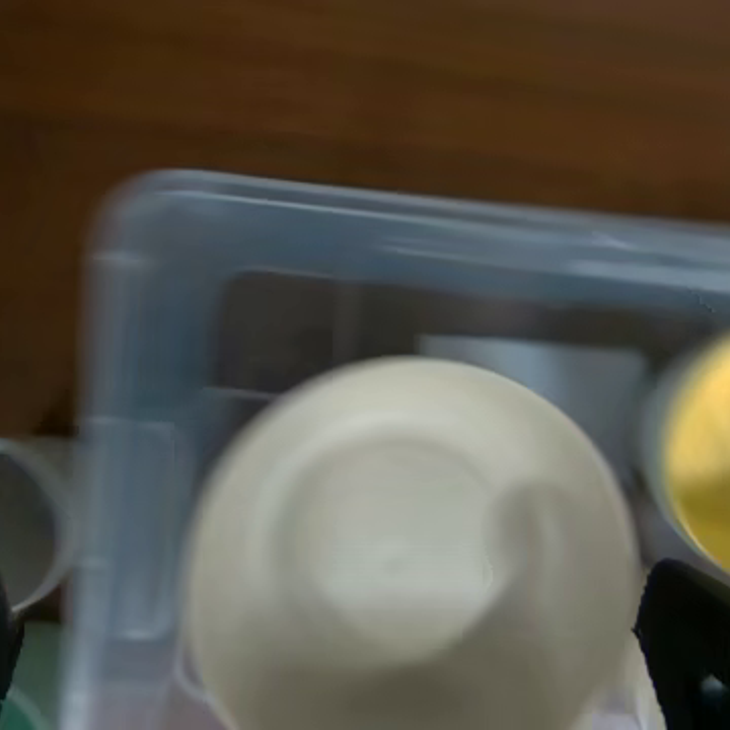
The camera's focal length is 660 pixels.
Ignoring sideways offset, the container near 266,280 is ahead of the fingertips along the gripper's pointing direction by 273mm.
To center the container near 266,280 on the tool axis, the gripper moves 37mm left and 44mm down.
